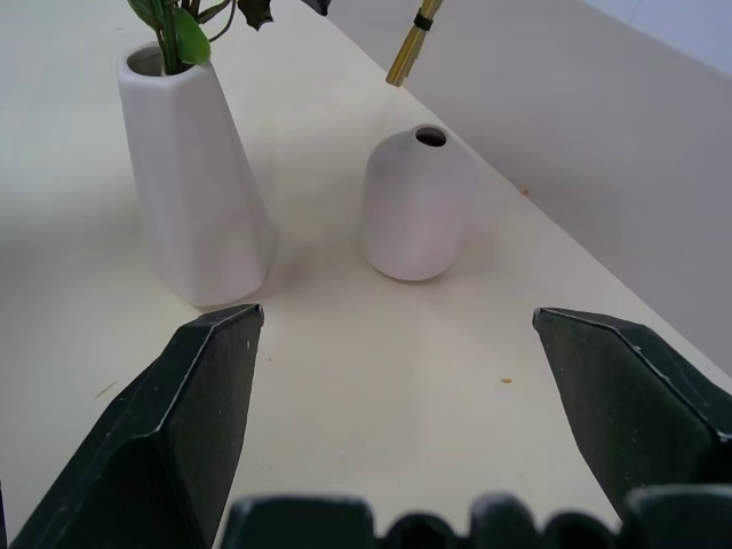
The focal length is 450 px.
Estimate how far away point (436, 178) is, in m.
0.260
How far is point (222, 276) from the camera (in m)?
0.270
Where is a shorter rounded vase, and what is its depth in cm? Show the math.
Pixel: (418, 205)
Edges: (413, 280), (428, 123)
Size in the image = sqrt((428 - 413)^2 + (280 - 123)^2) = 158 px
Actual size ≈ 10.3 cm
Depth = focal length * actual size / size in the image = 450 * 10.3 / 158 = 29.3 cm
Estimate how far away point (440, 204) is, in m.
0.268
